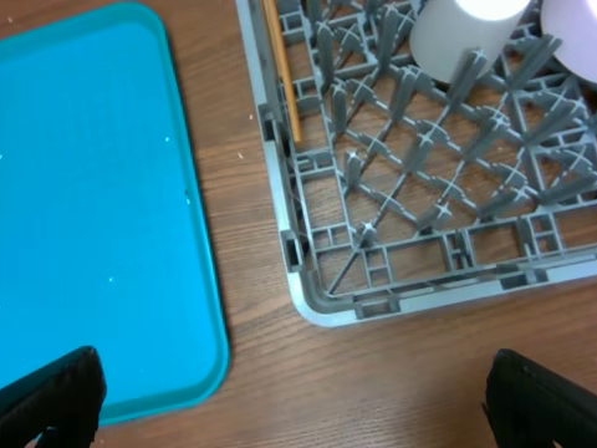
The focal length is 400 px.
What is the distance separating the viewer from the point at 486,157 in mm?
362

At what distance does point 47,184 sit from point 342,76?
0.32 metres

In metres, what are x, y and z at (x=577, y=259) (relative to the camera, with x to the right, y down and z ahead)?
(0.191, 0.024, 0.276)

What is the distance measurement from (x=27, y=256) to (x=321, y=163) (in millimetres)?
314

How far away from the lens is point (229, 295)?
1.249ft

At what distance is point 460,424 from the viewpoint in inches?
13.23

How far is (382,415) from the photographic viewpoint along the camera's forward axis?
1.134ft

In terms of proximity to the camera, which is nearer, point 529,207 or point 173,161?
point 529,207

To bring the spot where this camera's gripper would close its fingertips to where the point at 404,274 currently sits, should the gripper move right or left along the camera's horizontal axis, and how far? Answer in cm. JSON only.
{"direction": "right", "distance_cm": 9.4}

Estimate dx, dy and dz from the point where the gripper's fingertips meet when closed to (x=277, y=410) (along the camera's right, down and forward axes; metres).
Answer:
(-0.017, 0.131, 0.263)

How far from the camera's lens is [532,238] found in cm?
33.4

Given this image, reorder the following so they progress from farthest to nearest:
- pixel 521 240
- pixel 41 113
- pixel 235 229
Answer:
1. pixel 41 113
2. pixel 235 229
3. pixel 521 240

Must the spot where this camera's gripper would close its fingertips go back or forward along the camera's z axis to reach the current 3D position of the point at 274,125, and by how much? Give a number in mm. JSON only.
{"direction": "forward", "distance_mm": 220}

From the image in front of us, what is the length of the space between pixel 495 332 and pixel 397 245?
110mm

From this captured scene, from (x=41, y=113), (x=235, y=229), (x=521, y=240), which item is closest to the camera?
(x=521, y=240)

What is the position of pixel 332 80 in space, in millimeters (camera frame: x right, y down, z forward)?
(32, -134, 377)

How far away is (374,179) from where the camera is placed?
0.37 metres

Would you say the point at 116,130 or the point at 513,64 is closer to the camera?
the point at 513,64

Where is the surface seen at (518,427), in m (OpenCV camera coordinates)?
(0.046, 0.042, 0.084)

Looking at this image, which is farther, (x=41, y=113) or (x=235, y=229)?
(x=41, y=113)

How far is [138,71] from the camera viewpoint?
0.42m

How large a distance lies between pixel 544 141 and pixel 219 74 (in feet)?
1.03

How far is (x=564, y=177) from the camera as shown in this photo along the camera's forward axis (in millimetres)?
343

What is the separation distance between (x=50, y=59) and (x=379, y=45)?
14.03 inches

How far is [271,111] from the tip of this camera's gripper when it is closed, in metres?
0.25

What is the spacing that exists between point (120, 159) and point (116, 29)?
0.482ft

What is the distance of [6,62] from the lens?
442 mm
